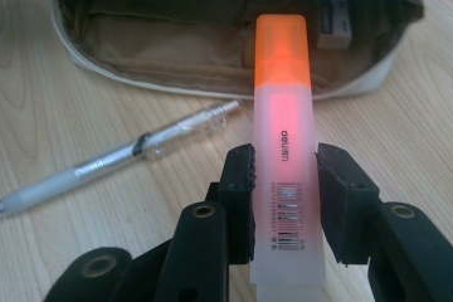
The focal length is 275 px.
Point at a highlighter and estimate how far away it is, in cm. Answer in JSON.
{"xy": [282, 151], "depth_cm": 8.5}
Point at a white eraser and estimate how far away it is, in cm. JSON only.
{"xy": [335, 29], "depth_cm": 15.4}
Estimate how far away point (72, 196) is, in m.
0.15
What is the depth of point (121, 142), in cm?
16.0
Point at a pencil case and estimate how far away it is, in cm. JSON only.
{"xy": [184, 57], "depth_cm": 17.0}
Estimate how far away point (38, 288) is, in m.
0.13
